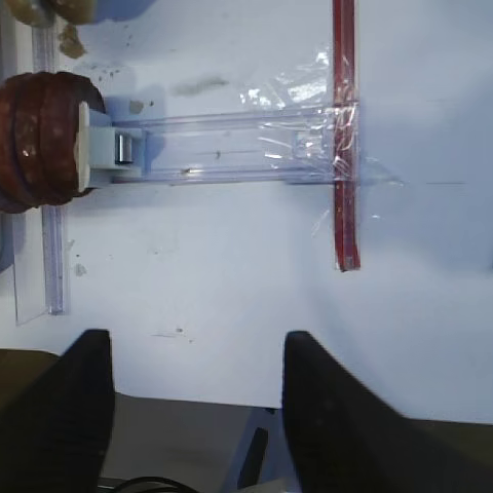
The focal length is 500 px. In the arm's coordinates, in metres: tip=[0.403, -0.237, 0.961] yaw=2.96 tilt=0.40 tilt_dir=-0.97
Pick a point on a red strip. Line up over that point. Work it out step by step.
Red strip: at (343, 228)
Going straight down, the gripper lands at: (278, 267)
Gap right in the picture ≈ 0.033 m
Gap up in the picture ≈ 0.022 m
Picture right, in the arm's axes = (cos(yaw), sin(yaw)) = (cos(2.96), sin(2.96)) = (-0.984, 0.181)
Picture up, in the arm's axes = (-sin(yaw), cos(yaw)) = (-0.181, -0.984)
Move = gap right · picture right + gap up · picture up = 0.033 · (-0.984, 0.181) + 0.022 · (-0.181, -0.984) = (-0.036, -0.016) m
New position = tip + move = (0.403, -0.237) + (-0.036, -0.016) = (0.367, -0.253) m
Length of the move = √((-0.036)² + (-0.016)²) = 0.039 m
Lined up before the move (within 0.02 m)? 0.039 ≥ 0.02, so no
